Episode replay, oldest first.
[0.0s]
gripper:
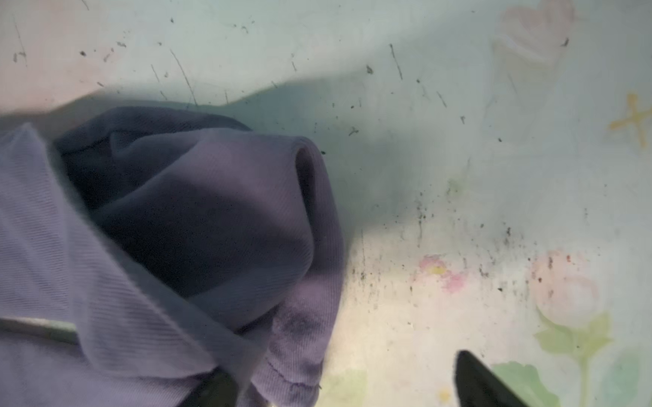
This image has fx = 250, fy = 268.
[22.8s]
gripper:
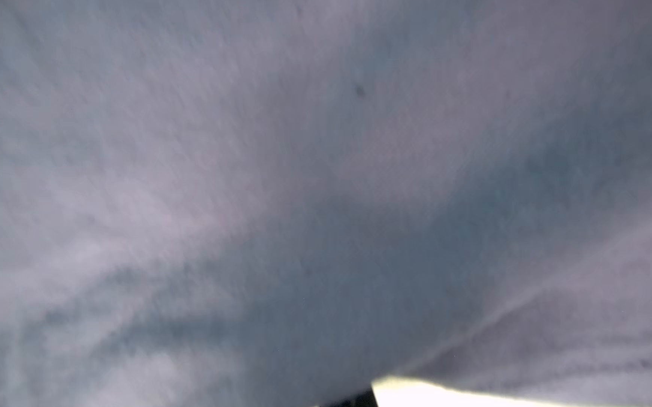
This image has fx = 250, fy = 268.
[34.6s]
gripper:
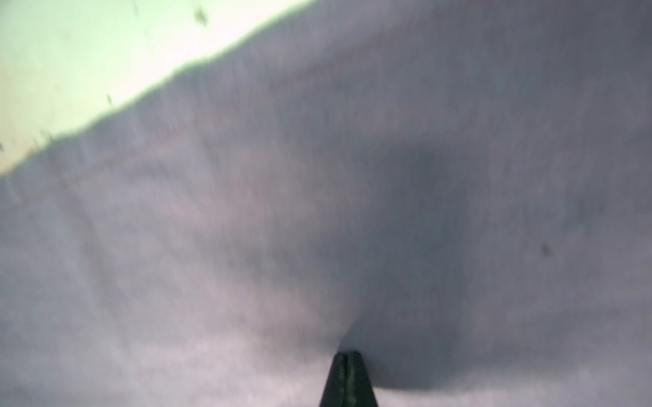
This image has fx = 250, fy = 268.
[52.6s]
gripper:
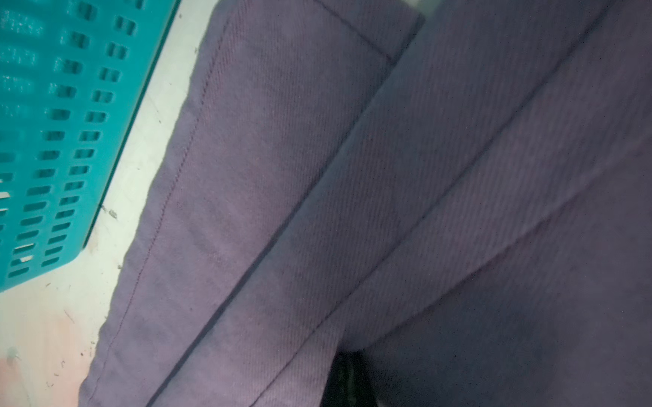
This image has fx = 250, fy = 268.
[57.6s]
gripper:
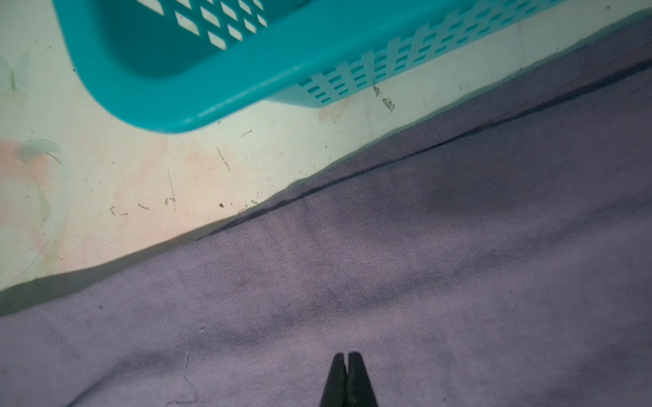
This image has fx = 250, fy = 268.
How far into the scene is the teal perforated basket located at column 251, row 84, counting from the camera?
approx. 69 mm

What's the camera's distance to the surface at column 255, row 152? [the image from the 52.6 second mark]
approx. 108 mm

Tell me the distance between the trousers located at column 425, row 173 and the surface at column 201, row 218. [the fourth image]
approx. 104 mm

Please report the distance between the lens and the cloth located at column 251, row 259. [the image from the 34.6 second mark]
approx. 96 mm

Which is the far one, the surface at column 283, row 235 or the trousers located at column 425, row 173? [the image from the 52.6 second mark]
the surface at column 283, row 235

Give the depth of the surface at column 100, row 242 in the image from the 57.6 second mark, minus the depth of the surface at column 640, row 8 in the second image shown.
155 mm

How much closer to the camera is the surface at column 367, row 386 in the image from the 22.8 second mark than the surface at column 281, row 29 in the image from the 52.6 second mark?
23 mm

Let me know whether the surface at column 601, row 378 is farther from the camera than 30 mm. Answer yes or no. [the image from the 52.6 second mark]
yes

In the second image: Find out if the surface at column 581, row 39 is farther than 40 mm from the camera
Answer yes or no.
yes

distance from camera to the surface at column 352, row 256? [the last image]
approx. 162 mm

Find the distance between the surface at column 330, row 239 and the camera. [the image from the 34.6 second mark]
approx. 88 mm

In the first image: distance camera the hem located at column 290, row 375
approx. 147 mm

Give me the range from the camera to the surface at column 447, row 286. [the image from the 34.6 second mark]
approx. 81 mm

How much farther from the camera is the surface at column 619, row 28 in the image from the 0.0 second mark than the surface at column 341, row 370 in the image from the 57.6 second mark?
44 mm

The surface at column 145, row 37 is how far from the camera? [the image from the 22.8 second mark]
approx. 84 mm

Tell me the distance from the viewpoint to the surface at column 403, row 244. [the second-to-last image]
approx. 82 mm

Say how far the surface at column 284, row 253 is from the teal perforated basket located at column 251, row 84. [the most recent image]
approx. 121 mm

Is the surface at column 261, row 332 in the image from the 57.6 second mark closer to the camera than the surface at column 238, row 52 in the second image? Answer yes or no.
no

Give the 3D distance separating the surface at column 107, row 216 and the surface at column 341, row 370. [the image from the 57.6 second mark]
approx. 233 mm

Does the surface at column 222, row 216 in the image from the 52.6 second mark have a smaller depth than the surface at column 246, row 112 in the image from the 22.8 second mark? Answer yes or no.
no

